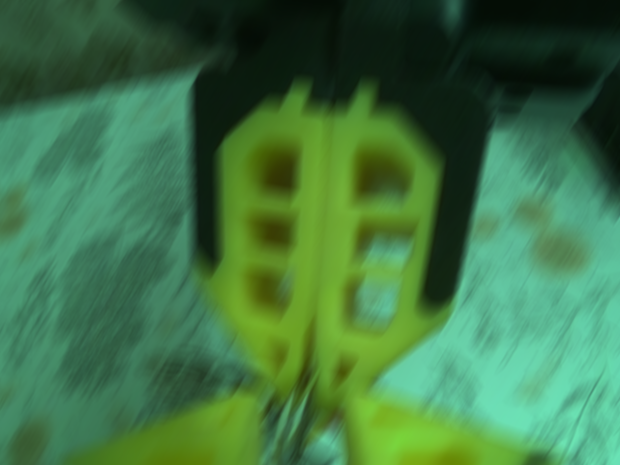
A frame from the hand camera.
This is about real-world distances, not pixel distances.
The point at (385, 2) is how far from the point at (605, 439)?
289 mm.
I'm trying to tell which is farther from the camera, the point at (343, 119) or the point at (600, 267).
The point at (600, 267).
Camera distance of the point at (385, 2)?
80 mm.
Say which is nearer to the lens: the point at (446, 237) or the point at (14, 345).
The point at (446, 237).
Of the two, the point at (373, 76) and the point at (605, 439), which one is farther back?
The point at (605, 439).
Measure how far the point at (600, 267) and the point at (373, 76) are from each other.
324 mm.
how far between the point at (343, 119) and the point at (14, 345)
403 mm.
